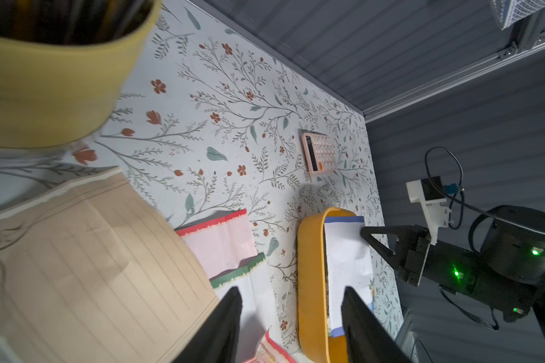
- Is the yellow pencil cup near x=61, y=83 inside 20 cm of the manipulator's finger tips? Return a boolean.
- True
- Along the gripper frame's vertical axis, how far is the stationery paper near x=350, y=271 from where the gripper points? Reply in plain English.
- The gripper's vertical error to the stationery paper near x=350, y=271, expressed in its own frame, is 19.3 cm down.
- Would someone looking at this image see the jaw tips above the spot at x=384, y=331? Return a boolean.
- True.
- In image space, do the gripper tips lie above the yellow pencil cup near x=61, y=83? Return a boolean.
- False.
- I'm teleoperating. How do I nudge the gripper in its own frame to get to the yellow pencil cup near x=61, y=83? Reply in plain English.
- Move the gripper 9.9 cm to the left, 8.4 cm up and 3.5 cm forward.
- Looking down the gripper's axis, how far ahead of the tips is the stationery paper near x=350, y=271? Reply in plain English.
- 18.0 cm along the approach axis.
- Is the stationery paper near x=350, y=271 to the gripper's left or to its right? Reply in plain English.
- Should be right.
